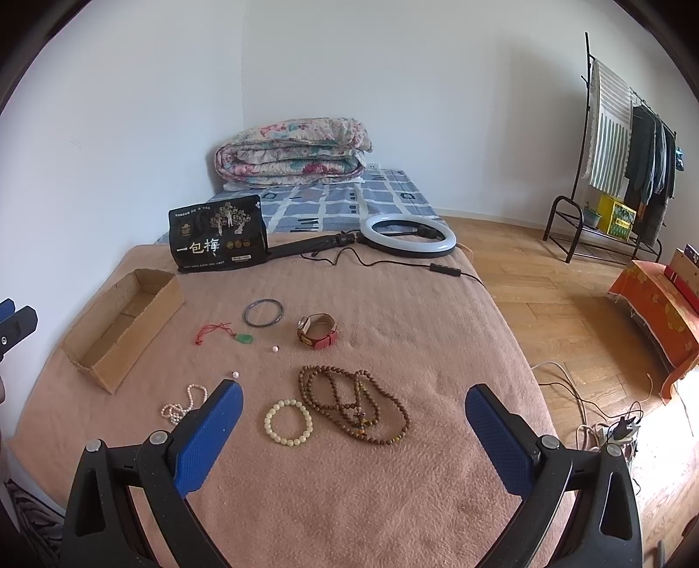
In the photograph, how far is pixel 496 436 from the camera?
75 mm

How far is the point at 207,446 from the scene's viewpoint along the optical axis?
0.073 metres

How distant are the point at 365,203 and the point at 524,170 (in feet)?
4.721

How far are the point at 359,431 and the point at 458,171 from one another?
1777 millimetres

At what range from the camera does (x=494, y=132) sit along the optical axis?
133.8cm

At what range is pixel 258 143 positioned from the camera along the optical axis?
1018mm

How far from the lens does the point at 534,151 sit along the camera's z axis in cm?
136.9

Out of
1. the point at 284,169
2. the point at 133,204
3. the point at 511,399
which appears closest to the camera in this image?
the point at 511,399

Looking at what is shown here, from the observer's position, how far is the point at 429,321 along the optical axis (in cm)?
43.0

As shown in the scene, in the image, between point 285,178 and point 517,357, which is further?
point 285,178

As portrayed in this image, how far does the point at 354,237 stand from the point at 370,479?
53.8 centimetres

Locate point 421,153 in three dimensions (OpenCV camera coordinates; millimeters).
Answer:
(443, -958, 1489)

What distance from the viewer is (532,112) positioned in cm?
118.5

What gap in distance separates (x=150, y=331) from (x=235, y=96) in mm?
1544

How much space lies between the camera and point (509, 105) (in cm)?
119.3

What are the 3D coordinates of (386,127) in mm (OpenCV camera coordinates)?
(215, -1083, 1394)

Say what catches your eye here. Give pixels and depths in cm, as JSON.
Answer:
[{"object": "blanket", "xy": [350, 503], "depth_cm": 21.9}]
